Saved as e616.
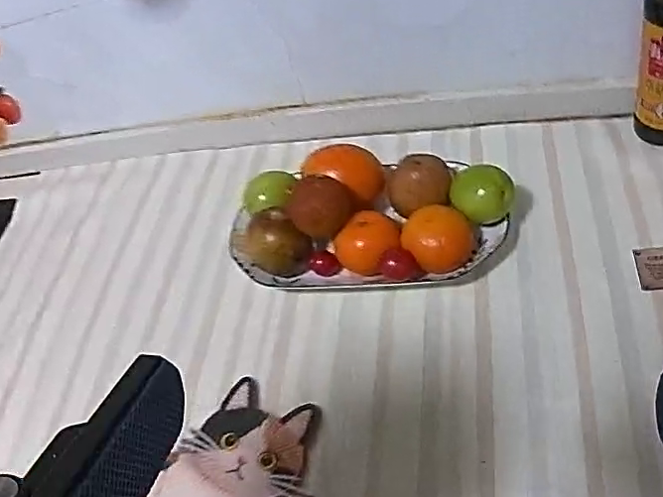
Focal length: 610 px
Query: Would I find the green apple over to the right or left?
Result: right
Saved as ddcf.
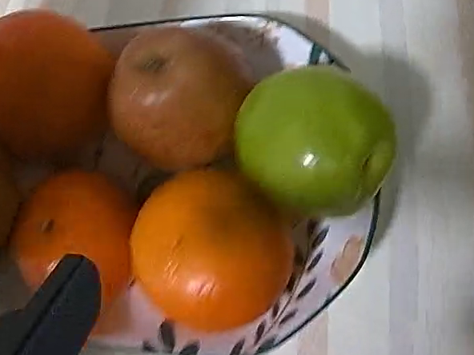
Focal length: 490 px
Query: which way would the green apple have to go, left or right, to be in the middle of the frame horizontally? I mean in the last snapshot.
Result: left
